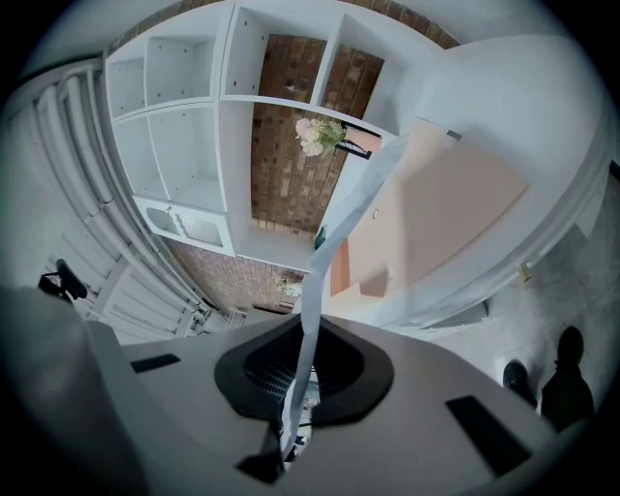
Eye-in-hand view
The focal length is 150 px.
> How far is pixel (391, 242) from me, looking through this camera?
30.1cm
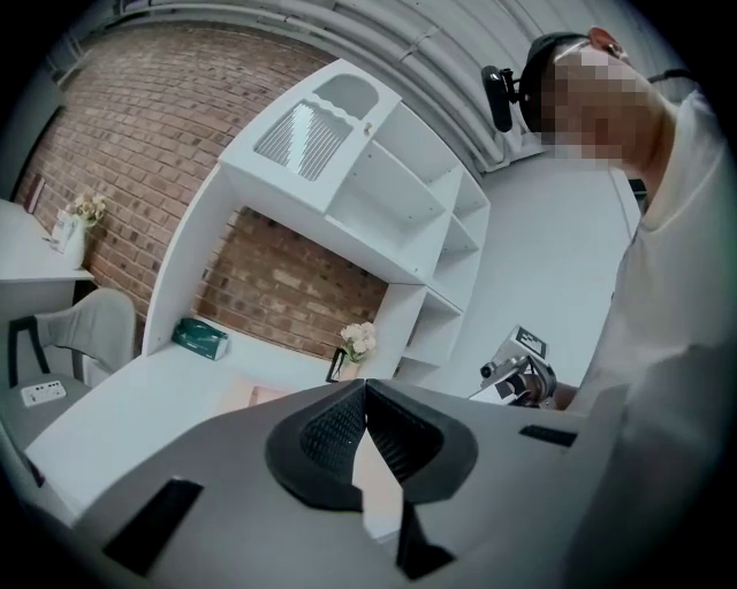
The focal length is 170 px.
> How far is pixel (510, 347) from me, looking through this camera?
18.8cm
